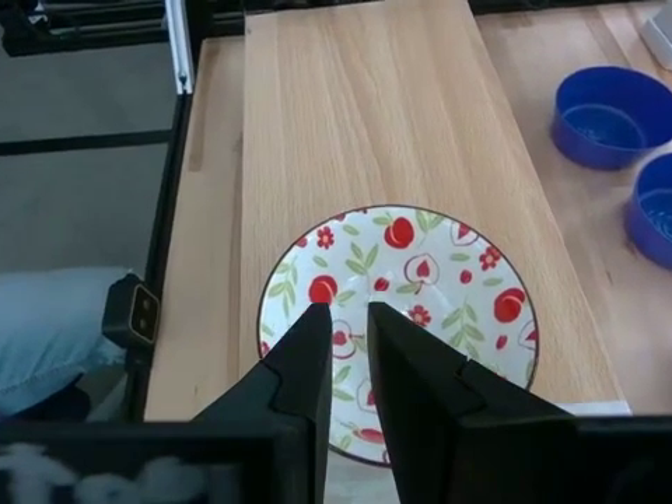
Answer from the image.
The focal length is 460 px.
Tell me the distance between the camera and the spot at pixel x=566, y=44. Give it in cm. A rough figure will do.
Around 58cm.

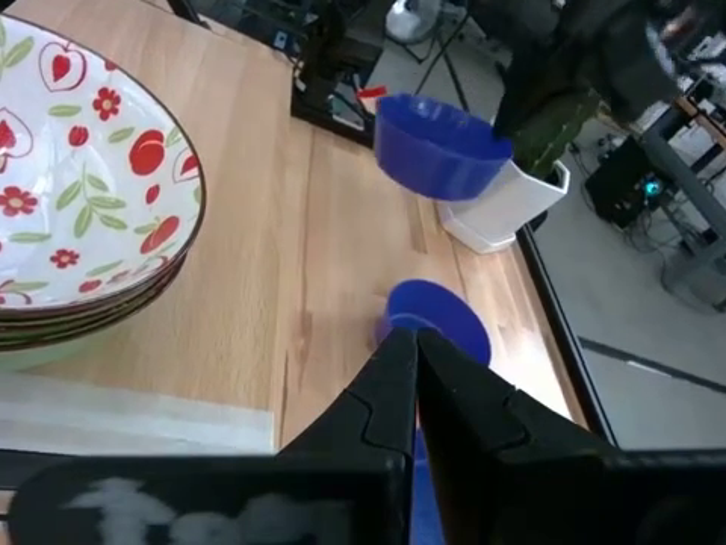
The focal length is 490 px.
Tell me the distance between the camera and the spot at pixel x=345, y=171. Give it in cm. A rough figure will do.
Around 67cm.

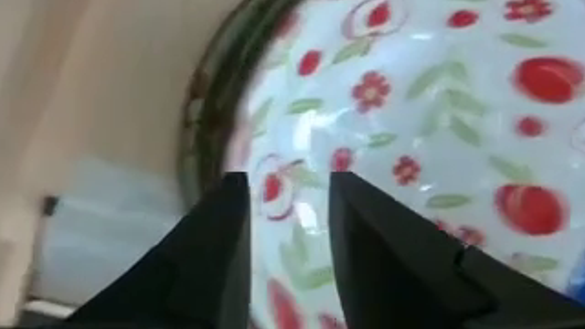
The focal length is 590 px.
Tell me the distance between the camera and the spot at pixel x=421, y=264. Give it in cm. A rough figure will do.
Around 7cm.

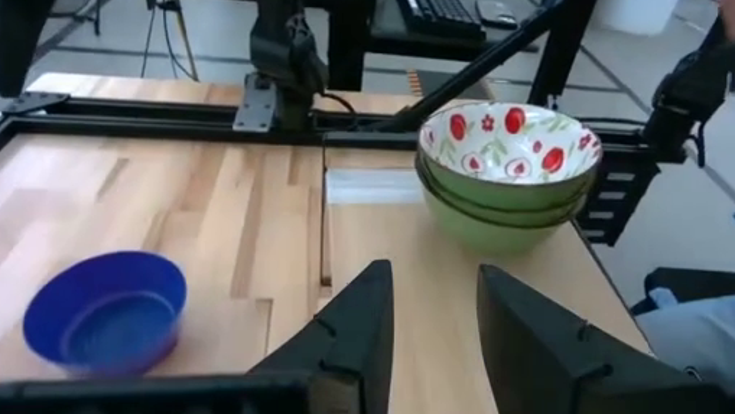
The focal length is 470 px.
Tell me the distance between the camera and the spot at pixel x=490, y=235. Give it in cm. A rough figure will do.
Around 30cm.

